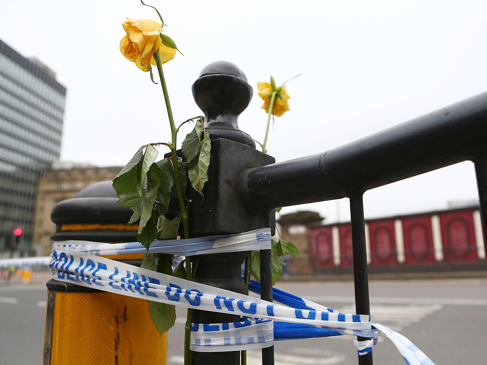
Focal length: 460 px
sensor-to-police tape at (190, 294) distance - 81 cm
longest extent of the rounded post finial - 15 cm
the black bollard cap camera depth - 94 cm
